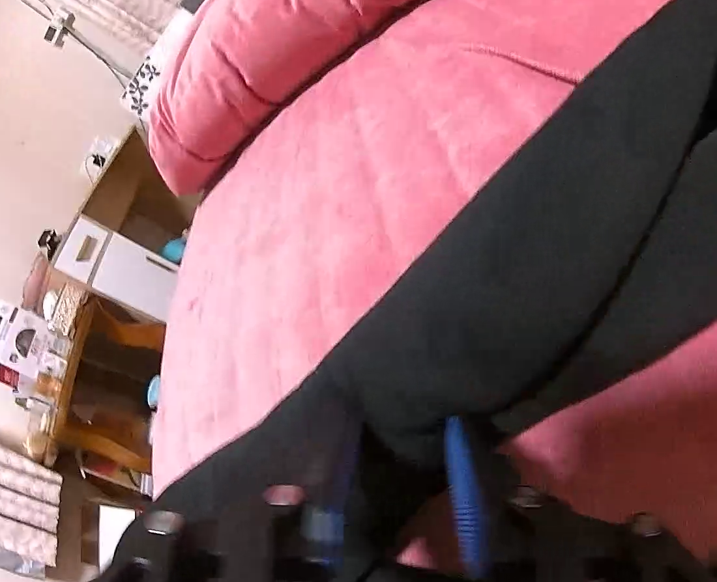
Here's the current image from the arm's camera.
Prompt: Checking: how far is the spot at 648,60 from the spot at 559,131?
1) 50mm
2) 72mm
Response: 1

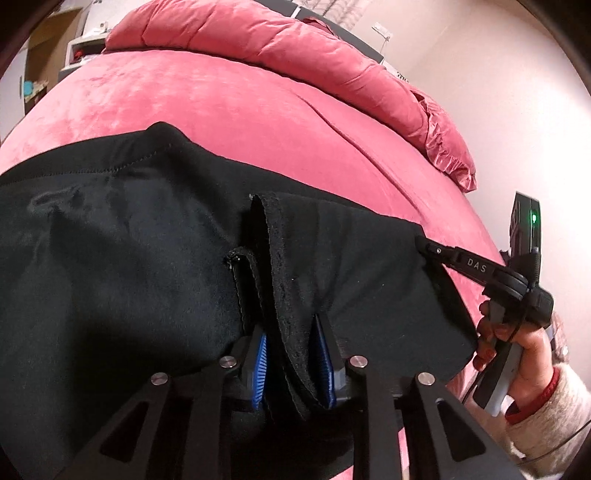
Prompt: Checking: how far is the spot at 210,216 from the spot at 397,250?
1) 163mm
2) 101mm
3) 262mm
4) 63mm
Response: 1

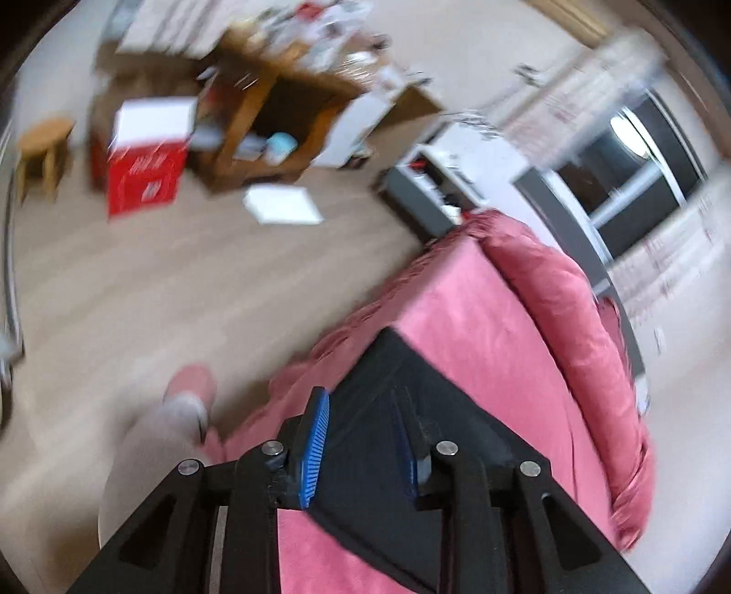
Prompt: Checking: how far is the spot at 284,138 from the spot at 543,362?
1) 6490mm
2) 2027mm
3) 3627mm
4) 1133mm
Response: 4

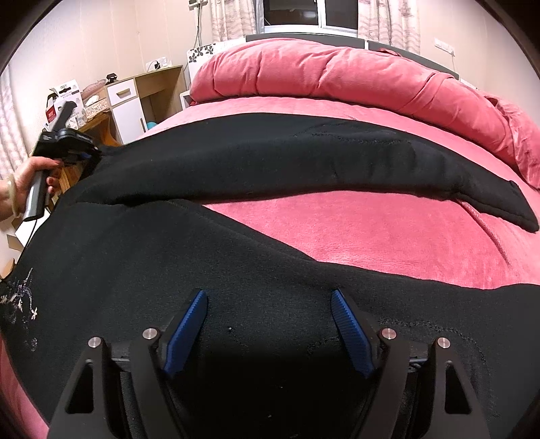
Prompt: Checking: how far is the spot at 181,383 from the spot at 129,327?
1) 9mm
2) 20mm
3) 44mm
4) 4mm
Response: 3

